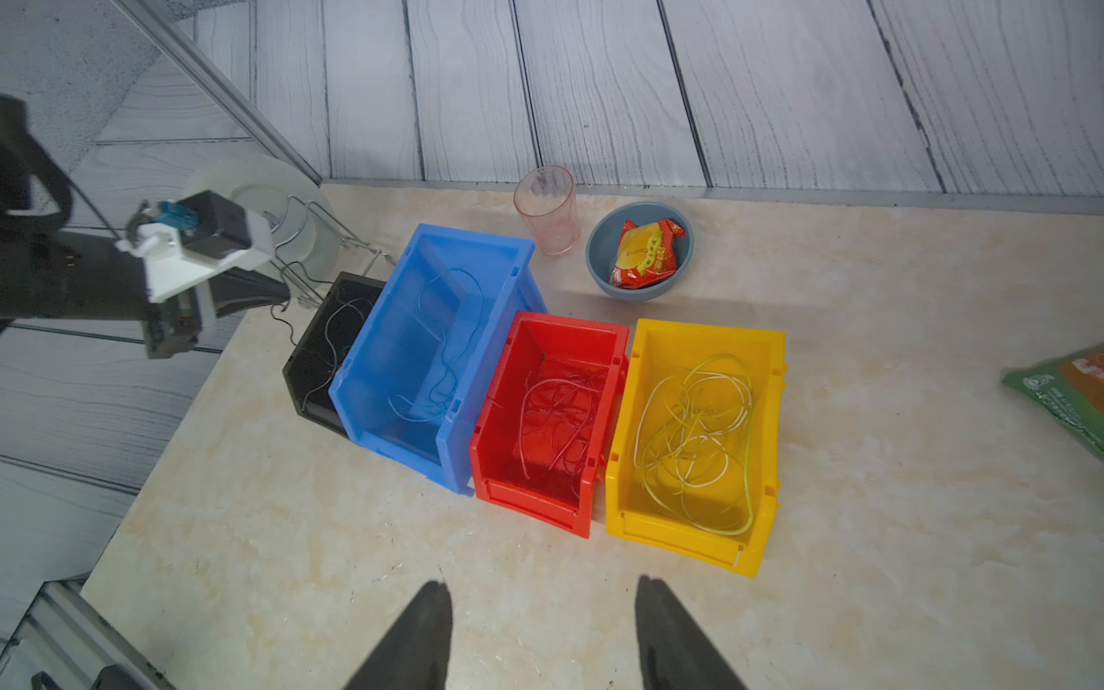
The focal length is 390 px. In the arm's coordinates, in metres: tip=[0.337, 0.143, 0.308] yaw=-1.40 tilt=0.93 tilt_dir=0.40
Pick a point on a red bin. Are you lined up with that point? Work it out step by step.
Red bin: pixel (542, 437)
Spot straight below the gripper: (640, 569)
Error right in the image ≈ -0.092 m
Error up in the image ≈ 0.118 m
Image right, in the arm's axes = (cos(yaw), sin(yaw)) = (cos(-1.40), sin(-1.40)) = (0.170, -0.985)
Image up, in the arm's axes = (-sin(yaw), cos(yaw)) = (0.985, 0.170)
Move = error right × image right + error up × image up = -0.092 × (0.170, -0.985) + 0.118 × (0.985, 0.170) = (0.101, 0.111) m
Goal = tip + move = (0.337, 0.143) + (0.101, 0.111) = (0.438, 0.254) m
Length of the move = √(0.101² + 0.111²) = 0.150 m
Lined up (within 0.02 m)? 0.150 ≥ 0.02, so no
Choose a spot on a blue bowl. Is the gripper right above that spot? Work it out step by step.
Blue bowl: pixel (646, 211)
Spot straight below the gripper: (640, 569)
Error right in the image ≈ 0.041 m
Error up in the image ≈ 0.351 m
Image right, in the arm's axes = (cos(yaw), sin(yaw)) = (cos(-1.40), sin(-1.40)) = (0.170, -0.985)
Image up, in the arm's axes = (-sin(yaw), cos(yaw)) = (0.985, 0.170)
Move = error right × image right + error up × image up = 0.041 × (0.170, -0.985) + 0.351 × (0.985, 0.170) = (0.353, 0.019) m
Goal = tip + move = (0.337, 0.143) + (0.353, 0.019) = (0.690, 0.162) m
Length of the move = √(0.353² + 0.019²) = 0.354 m
Lined up (within 0.02 m)? 0.354 ≥ 0.02, so no
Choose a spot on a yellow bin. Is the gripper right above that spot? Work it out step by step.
Yellow bin: pixel (673, 348)
Spot straight below the gripper: (640, 569)
Error right in the image ≈ 0.050 m
Error up in the image ≈ 0.175 m
Image right, in the arm's axes = (cos(yaw), sin(yaw)) = (cos(-1.40), sin(-1.40)) = (0.170, -0.985)
Image up, in the arm's axes = (-sin(yaw), cos(yaw)) = (0.985, 0.170)
Move = error right × image right + error up × image up = 0.050 × (0.170, -0.985) + 0.175 × (0.985, 0.170) = (0.181, -0.020) m
Goal = tip + move = (0.337, 0.143) + (0.181, -0.020) = (0.518, 0.123) m
Length of the move = √(0.181² + (-0.020)²) = 0.182 m
Lined up (within 0.02 m)? 0.182 ≥ 0.02, so no
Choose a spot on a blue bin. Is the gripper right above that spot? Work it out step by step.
Blue bin: pixel (411, 382)
Spot straight below the gripper: (640, 569)
Error right in the image ≈ -0.252 m
Error up in the image ≈ 0.187 m
Image right, in the arm's axes = (cos(yaw), sin(yaw)) = (cos(-1.40), sin(-1.40)) = (0.170, -0.985)
Image up, in the arm's axes = (-sin(yaw), cos(yaw)) = (0.985, 0.170)
Move = error right × image right + error up × image up = -0.252 × (0.170, -0.985) + 0.187 × (0.985, 0.170) = (0.141, 0.280) m
Goal = tip + move = (0.337, 0.143) + (0.141, 0.280) = (0.478, 0.423) m
Length of the move = √(0.141² + 0.280²) = 0.313 m
Lined up (within 0.02 m)? 0.313 ≥ 0.02, so no
